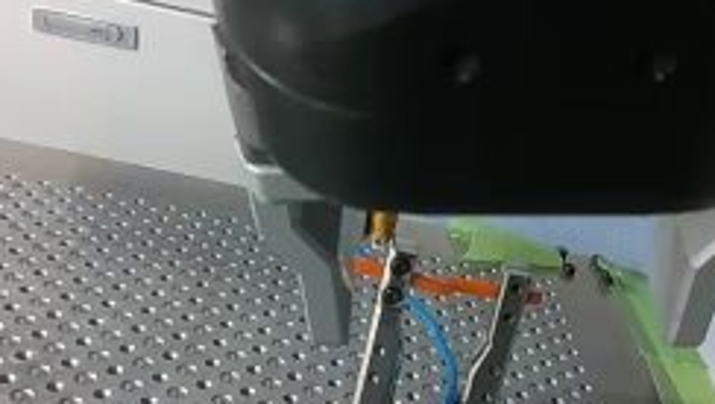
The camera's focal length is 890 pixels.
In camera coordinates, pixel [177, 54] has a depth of 110.3 cm.
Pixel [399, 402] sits 43.6 cm from the camera.
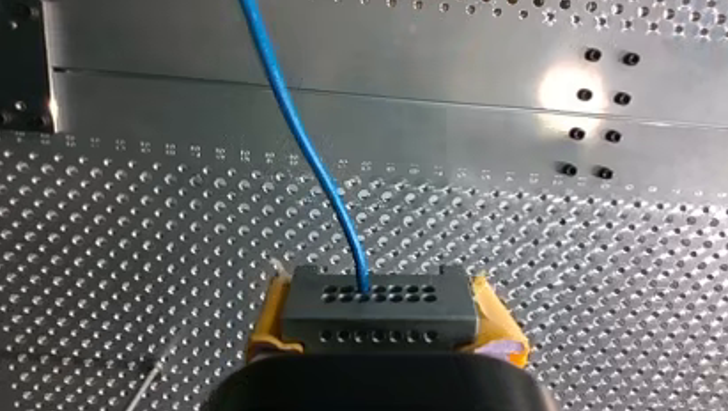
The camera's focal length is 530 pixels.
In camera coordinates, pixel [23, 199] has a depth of 45.0 cm.
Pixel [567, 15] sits 40.7 cm from the camera.
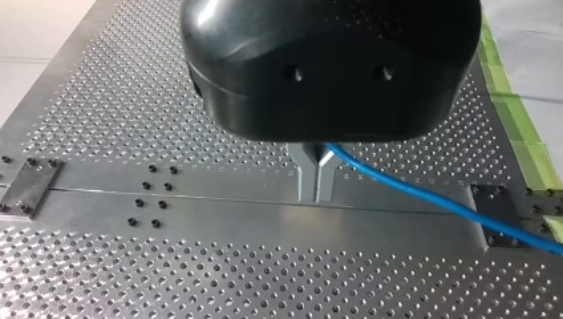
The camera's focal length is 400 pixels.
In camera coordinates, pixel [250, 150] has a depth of 60.4 cm.
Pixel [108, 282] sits 46.5 cm from the camera.
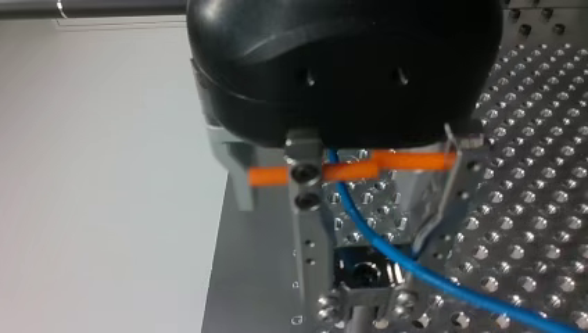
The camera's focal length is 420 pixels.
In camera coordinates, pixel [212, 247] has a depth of 26.0 cm.
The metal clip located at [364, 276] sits 10.1 cm from the camera.
